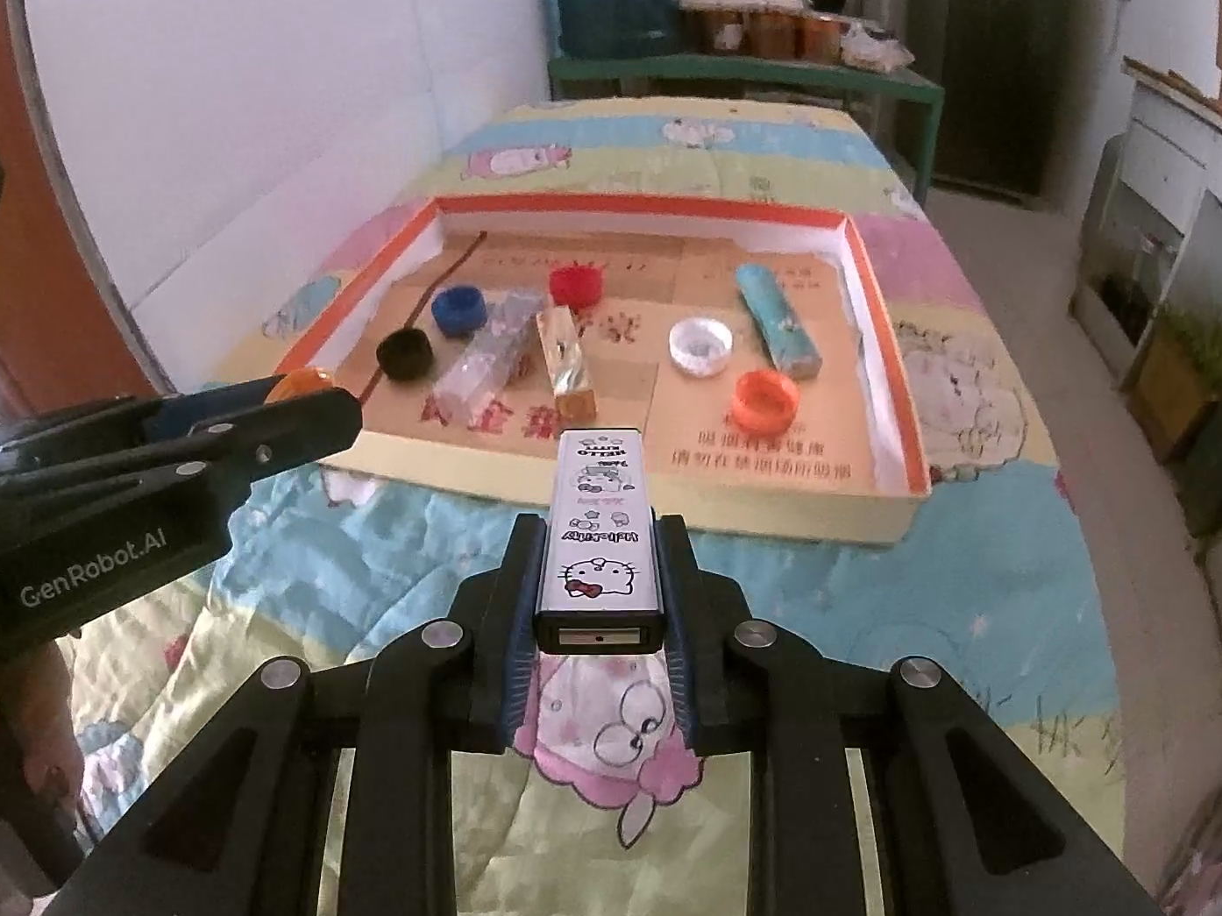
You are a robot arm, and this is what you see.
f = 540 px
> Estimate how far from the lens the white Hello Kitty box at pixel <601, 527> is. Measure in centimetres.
11.6 cm
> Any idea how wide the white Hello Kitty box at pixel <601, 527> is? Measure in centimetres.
2.3 cm
